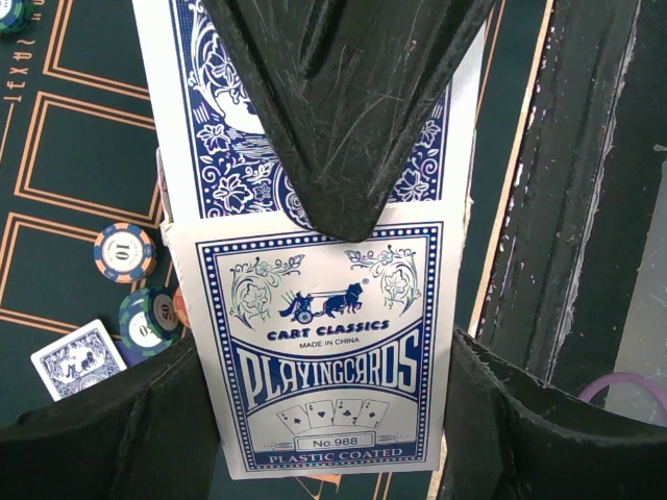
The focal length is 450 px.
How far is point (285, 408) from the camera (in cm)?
11.4
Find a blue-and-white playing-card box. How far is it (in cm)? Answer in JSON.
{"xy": [322, 311], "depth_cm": 10.4}
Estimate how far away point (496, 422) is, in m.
0.069
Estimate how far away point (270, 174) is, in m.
0.090
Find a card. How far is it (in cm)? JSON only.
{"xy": [79, 359], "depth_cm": 32.6}
